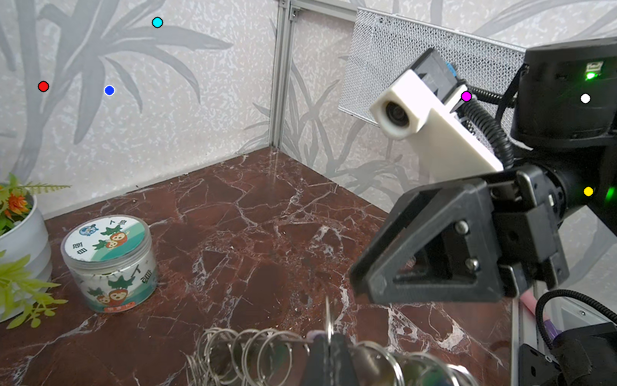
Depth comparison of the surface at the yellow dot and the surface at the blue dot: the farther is the surface at the blue dot.
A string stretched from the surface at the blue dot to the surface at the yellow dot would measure 65.7 centimeters.
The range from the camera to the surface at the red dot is 42.8 centimeters.
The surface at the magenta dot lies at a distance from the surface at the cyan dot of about 55.2 centimeters.
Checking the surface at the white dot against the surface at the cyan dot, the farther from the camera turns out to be the surface at the cyan dot.
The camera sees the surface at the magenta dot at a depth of 17.2 centimeters.
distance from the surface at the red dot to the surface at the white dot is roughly 63.6 centimeters
